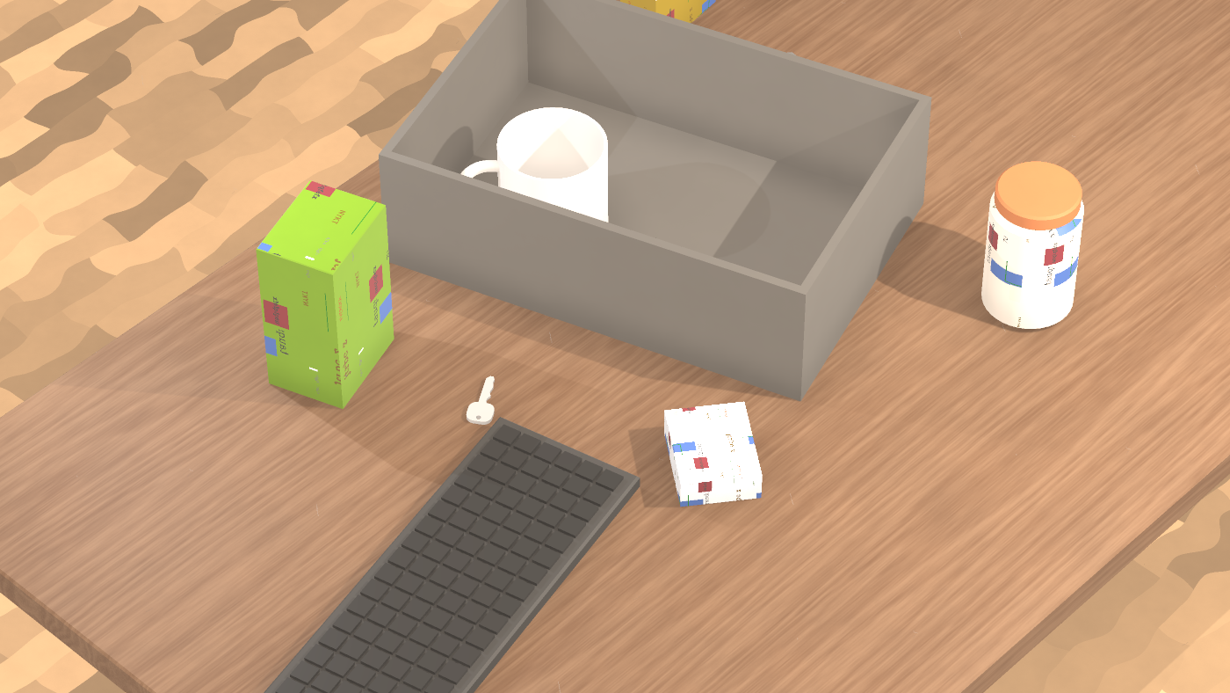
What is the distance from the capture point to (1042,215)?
297.7cm

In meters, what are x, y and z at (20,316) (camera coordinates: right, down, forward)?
(-0.671, -0.034, 4.208)

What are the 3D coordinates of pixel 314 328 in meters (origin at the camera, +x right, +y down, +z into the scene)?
(-0.238, -0.014, 2.950)

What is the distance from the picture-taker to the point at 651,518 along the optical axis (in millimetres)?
2918

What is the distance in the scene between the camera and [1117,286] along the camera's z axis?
3.102m

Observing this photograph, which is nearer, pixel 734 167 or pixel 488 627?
pixel 488 627

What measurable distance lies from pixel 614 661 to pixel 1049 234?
1.667 feet

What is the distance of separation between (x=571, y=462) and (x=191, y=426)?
0.311 meters

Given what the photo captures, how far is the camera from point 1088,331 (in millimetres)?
3063

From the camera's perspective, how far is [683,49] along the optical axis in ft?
10.399

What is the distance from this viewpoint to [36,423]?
9.817ft

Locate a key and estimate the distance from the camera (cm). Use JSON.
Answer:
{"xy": [482, 406], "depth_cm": 300.0}

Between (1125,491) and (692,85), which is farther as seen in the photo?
(692,85)

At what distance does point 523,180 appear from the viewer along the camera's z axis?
3.066m

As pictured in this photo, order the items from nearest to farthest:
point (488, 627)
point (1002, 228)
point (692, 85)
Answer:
point (488, 627) → point (1002, 228) → point (692, 85)

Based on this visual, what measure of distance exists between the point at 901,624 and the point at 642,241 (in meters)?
0.377

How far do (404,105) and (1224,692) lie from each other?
1.262 metres

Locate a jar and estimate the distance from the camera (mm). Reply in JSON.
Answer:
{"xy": [1032, 245], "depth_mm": 2992}

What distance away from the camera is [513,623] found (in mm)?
2823
